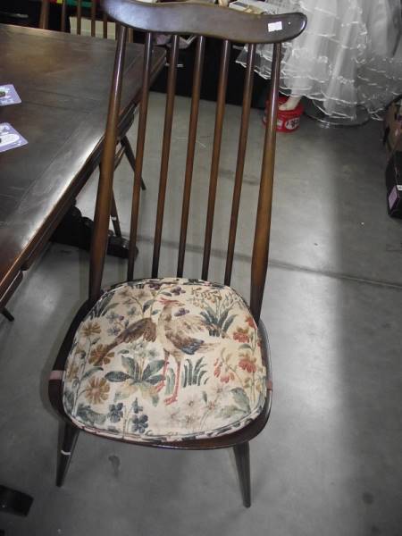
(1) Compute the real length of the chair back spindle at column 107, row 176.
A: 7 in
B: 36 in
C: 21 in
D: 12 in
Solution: C
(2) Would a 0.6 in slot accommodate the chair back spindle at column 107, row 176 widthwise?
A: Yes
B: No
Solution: B
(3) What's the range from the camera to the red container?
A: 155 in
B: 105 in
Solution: B
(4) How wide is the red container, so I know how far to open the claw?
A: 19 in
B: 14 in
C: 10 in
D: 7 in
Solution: D
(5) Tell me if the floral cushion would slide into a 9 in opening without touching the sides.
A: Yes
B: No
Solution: B
